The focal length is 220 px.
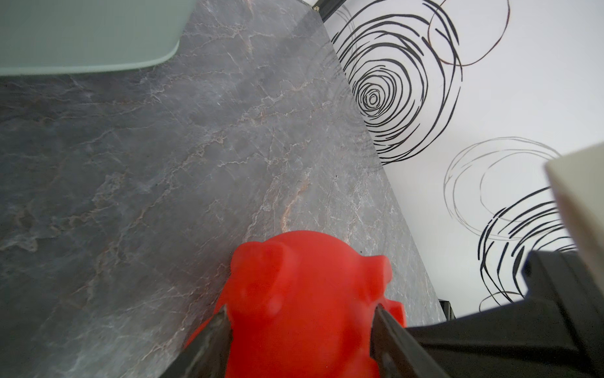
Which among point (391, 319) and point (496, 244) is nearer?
point (391, 319)

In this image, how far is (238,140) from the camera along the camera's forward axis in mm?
208

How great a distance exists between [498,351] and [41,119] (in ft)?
0.772

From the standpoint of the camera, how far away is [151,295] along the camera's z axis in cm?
12.7

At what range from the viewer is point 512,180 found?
1.390ft

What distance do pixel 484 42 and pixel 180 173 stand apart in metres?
0.520

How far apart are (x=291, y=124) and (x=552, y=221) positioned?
20.23 inches

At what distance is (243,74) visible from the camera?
24.0cm

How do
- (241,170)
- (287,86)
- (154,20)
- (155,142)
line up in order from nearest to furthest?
(154,20), (155,142), (241,170), (287,86)

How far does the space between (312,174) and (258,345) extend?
209 mm

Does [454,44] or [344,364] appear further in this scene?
[454,44]

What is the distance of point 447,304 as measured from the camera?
55.3 cm

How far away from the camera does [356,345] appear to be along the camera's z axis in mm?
90

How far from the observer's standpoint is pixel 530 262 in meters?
0.107

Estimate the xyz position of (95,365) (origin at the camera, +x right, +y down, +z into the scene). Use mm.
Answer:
(-100, 79, 103)

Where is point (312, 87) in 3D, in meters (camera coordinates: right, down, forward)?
(0.016, -0.149, 0.347)

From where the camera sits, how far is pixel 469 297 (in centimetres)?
52.8

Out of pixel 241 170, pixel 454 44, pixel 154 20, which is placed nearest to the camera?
pixel 154 20

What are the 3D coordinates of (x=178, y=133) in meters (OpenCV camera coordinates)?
(-0.094, -0.039, 0.167)

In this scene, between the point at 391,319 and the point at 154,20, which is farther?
the point at 154,20

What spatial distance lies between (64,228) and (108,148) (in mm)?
48

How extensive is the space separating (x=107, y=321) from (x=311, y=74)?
0.360m

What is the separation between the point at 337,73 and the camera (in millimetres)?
438
